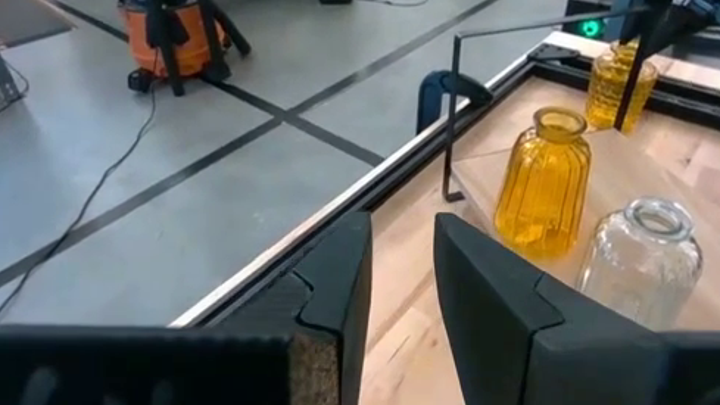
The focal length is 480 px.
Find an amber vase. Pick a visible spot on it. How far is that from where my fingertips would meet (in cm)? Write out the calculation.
Where the fingertips would meet: at (409, 234), depth ≈ 11.0 cm
Amber vase: at (541, 205), depth ≈ 35.5 cm
Ahead = object depth − fingertip depth = 35.5 − 11.0 = 24.5 cm
Right of the fingertips ≈ 12.1 cm
Down from the fingertips ≈ 2.1 cm
Total distance = √(ahead² + right² + down²) = √(24.5² + 12.1² + 2.1²) = 27.4 cm
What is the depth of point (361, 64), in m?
2.709
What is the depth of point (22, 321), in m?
1.384
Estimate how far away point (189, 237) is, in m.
1.637
